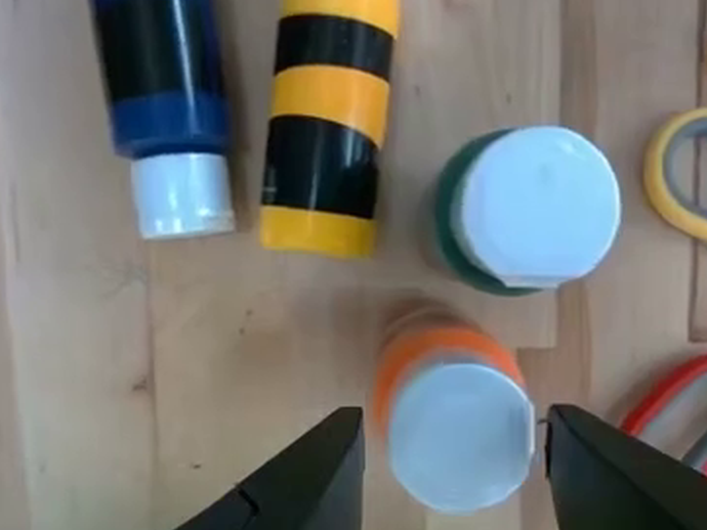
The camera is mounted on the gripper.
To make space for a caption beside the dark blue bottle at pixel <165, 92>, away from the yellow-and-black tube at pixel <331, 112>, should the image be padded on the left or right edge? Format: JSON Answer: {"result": "left"}
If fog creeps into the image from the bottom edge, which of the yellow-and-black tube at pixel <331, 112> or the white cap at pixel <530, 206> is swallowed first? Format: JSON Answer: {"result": "the white cap"}
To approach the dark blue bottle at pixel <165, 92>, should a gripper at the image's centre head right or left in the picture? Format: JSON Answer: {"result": "left"}
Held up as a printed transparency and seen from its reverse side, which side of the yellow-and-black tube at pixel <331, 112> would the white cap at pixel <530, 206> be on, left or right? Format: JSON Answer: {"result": "left"}
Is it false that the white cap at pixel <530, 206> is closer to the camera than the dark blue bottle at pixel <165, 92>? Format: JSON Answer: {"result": "no"}
